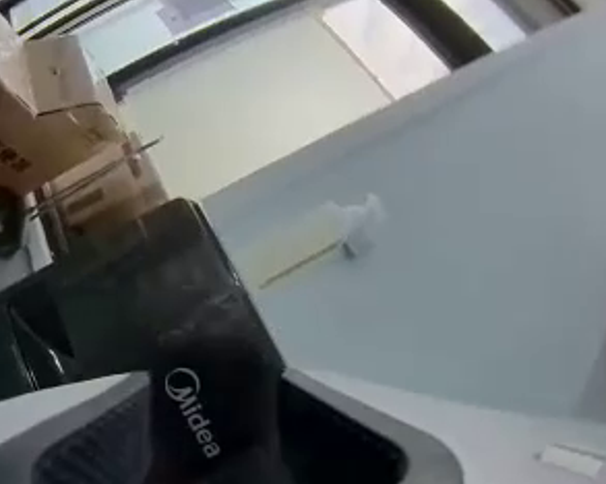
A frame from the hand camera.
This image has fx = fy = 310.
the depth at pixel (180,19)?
148.3 cm
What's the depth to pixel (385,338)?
98.5 cm
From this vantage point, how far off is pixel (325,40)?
158.8 cm
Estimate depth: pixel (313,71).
152.8 cm
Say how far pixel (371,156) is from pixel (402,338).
60.8 cm
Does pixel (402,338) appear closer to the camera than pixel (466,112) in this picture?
yes
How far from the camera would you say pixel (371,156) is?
109.7 cm
